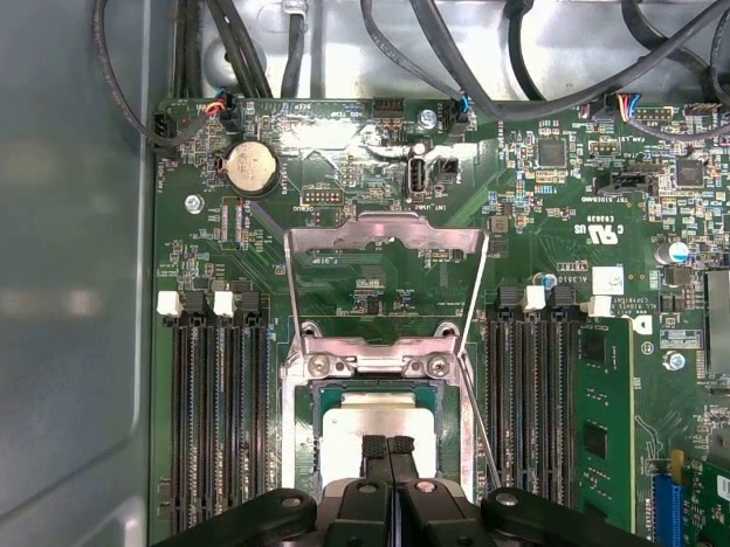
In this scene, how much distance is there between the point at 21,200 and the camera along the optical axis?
115 millimetres

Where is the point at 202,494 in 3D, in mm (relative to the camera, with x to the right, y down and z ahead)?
(-63, 87, 179)

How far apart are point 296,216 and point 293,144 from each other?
3.0 centimetres

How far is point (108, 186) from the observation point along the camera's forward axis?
0.514 ft

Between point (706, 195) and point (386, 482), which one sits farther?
point (706, 195)

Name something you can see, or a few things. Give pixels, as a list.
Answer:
- cpu cover (384,234)

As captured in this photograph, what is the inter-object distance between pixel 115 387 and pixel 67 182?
0.237ft

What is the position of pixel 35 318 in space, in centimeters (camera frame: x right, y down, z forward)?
(-8.7, 1.2, 12.1)

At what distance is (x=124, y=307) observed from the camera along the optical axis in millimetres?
168

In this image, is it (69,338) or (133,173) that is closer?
(69,338)

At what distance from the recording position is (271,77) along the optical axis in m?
0.207

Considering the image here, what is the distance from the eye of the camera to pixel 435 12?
13.6cm

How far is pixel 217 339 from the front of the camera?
0.181 m

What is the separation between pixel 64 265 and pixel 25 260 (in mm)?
17

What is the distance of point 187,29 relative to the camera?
20.4cm

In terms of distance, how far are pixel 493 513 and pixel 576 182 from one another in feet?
0.456

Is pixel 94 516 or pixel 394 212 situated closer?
pixel 94 516

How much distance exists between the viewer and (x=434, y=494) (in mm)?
111
